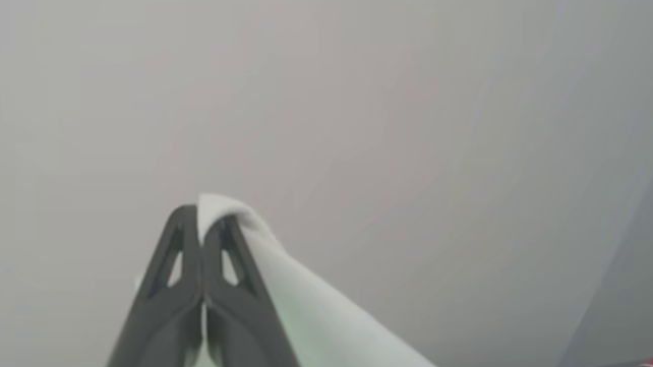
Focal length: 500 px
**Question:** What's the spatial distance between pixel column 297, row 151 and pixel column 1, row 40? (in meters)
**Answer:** about 0.289 m

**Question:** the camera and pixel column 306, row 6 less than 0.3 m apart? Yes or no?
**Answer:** no

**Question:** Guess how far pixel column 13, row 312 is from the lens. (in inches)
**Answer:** about 19.0 in

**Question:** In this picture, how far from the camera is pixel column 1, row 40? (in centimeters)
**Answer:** about 34.7 cm

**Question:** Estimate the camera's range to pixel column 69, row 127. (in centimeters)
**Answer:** about 40.6 cm

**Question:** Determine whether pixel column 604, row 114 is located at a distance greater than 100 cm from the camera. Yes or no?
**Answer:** no

